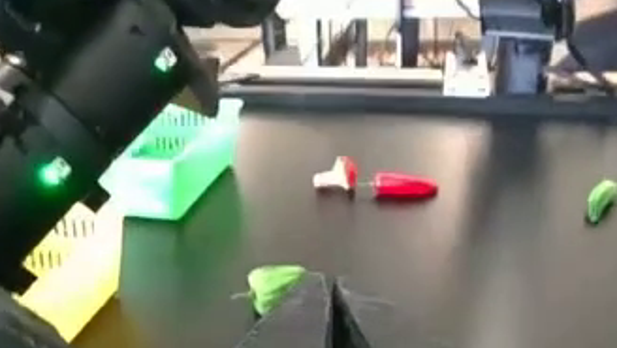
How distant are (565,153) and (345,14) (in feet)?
4.060

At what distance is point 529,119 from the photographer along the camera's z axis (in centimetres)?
64.8

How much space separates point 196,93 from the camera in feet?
0.830

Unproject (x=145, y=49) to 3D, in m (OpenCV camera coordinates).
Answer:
(-0.058, -0.044, 0.216)

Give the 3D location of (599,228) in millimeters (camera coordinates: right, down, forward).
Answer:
(206, 39, 439)

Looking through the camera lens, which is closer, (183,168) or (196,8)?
(196,8)

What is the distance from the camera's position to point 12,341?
15.6cm

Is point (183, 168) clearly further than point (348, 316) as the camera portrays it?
Yes

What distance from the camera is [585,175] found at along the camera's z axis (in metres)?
0.519

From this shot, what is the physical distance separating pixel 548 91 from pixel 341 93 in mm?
227

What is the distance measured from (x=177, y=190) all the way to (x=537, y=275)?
259mm

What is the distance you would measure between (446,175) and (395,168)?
1.77 inches

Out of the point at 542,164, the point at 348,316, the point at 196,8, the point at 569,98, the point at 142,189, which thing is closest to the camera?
the point at 348,316

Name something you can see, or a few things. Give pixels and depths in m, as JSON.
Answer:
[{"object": "yellow basket", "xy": [59, 279], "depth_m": 0.315}]

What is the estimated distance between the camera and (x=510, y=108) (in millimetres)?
666

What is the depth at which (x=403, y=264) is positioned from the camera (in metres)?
0.407

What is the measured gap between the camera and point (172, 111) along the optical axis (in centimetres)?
58.2

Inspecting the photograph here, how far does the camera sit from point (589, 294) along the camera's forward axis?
1.212 ft
